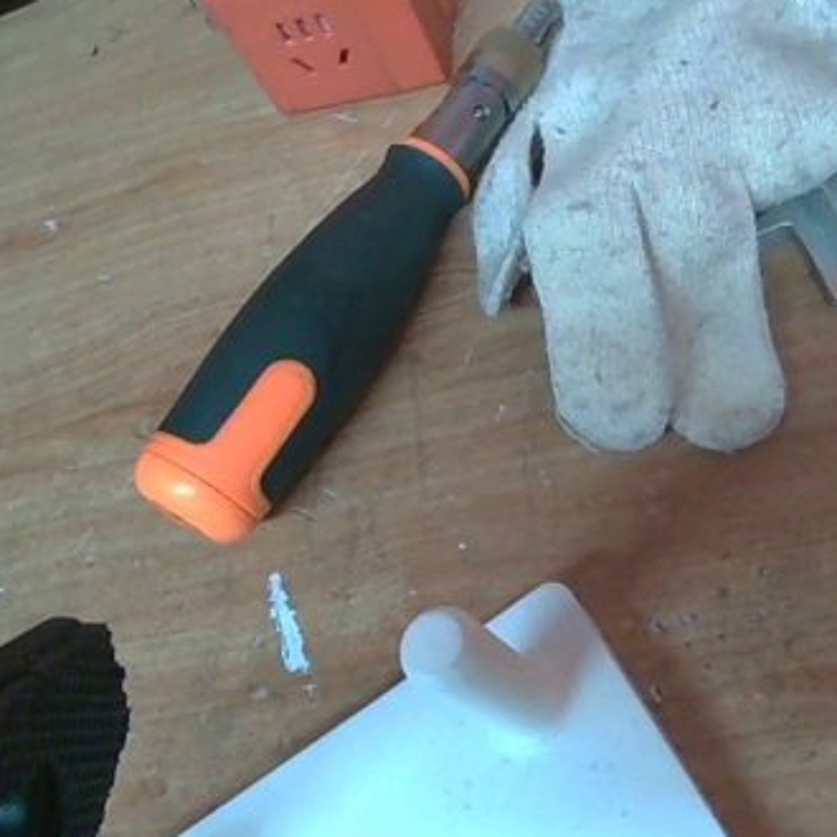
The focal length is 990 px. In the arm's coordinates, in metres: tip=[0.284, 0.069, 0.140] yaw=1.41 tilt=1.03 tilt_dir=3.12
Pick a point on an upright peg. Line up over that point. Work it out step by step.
Upright peg: pixel (457, 660)
Where the gripper would land: (682, 790)
Error right in the picture ≈ -0.027 m
Error up in the picture ≈ 0.013 m
Picture right, in the arm's axes = (cos(yaw), sin(yaw)) = (cos(1.41), sin(1.41)) = (0.160, 0.987)
Picture up, in the arm's axes = (-sin(yaw), cos(yaw)) = (-0.987, 0.160)
Move = error right · picture right + error up · picture up = -0.027 · (0.160, 0.987) + 0.013 · (-0.987, 0.160) = (-0.017, -0.025) m
New position = tip + move = (0.284, 0.069) + (-0.017, -0.025) = (0.267, 0.044) m
Length of the move = √((-0.017)² + (-0.025)²) = 0.030 m
Lined up before the move (within 0.02 m)? 0.030 ≥ 0.02, so no
